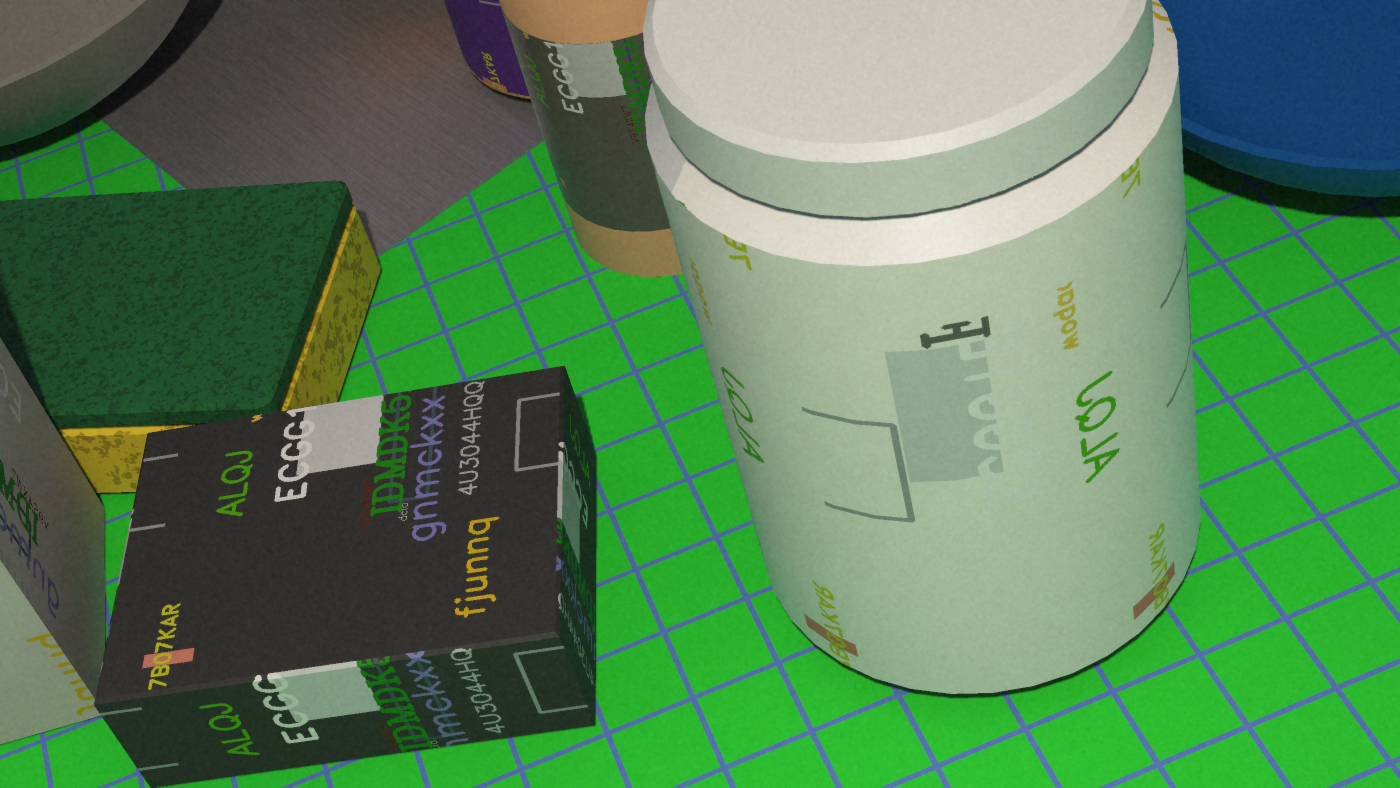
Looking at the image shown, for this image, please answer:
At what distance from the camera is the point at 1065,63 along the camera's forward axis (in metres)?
0.329

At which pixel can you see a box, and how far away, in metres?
(357, 581), 0.434 metres

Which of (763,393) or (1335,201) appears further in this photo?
(1335,201)

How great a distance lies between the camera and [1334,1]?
0.537m

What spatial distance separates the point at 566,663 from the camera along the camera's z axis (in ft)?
1.382

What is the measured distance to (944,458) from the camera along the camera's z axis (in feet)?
1.208

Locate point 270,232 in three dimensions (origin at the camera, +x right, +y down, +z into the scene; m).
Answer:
(-0.101, -0.038, 0.516)

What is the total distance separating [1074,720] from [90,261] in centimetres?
25.9

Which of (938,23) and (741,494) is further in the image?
(741,494)

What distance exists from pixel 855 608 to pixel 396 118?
9.32 inches

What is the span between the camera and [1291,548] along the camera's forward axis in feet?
1.422

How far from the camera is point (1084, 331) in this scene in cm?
35.6

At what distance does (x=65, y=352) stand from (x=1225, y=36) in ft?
0.942

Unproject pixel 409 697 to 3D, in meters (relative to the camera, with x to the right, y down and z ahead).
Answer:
(-0.057, 0.059, 0.428)

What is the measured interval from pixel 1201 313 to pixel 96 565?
0.251 m

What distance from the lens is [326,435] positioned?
0.464 metres

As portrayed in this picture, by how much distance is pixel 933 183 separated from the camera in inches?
12.94
